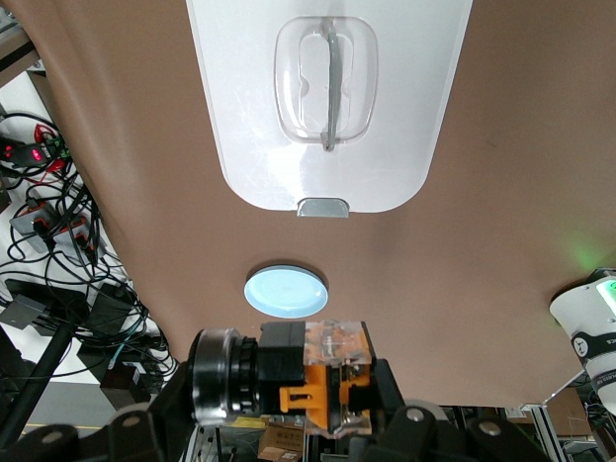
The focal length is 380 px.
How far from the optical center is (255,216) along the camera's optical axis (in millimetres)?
718

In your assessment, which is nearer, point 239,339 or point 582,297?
point 239,339

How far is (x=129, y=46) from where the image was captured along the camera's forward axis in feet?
1.649

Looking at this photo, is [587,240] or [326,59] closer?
[326,59]

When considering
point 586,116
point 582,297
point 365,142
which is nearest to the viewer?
point 365,142

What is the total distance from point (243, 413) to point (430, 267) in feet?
2.383

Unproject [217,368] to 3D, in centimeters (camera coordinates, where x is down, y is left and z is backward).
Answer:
(4.8, 3.2, -13.3)

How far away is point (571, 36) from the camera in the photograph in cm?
47.1

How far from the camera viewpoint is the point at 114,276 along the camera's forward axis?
900mm

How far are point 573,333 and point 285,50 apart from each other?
82.2cm

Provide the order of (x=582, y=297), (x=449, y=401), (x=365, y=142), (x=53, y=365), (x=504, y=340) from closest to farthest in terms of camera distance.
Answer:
(x=365, y=142)
(x=582, y=297)
(x=53, y=365)
(x=504, y=340)
(x=449, y=401)

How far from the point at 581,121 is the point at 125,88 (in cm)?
66.0

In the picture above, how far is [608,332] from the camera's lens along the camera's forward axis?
0.723m

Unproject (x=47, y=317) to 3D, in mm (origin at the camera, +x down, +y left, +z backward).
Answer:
(220, 665, -969)

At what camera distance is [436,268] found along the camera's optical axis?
2.647ft

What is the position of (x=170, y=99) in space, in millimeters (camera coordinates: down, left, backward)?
(-191, 200, -556)

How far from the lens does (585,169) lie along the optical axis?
0.611m

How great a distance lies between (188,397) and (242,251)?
0.664m

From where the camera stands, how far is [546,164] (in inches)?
23.92

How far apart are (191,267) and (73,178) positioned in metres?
0.286

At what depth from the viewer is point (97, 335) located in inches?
40.84

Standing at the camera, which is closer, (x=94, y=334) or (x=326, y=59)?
(x=326, y=59)

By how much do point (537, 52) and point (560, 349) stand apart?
0.873 meters
